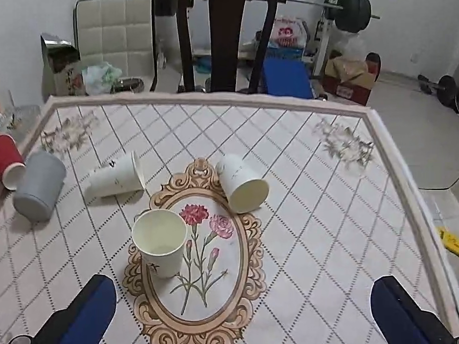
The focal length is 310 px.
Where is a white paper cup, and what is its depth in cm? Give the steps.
Pixel: (160, 244)
Edges: (152, 265), (166, 209)
Size in the image = sqrt((166 - 152)**2 + (265 - 209)**2) = 58 px
Real size ~ 7.8 cm
Depth = focal length * real size / size in the image = 310 * 7.8 / 58 = 41.7 cm
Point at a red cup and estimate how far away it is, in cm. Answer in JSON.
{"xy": [4, 161], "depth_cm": 47.7}
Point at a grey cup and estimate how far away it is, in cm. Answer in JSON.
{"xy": [39, 186], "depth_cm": 44.2}
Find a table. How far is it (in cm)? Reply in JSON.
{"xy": [325, 250], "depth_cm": 49.6}
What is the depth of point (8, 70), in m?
0.779
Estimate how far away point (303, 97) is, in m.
1.760
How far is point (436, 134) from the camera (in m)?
2.120
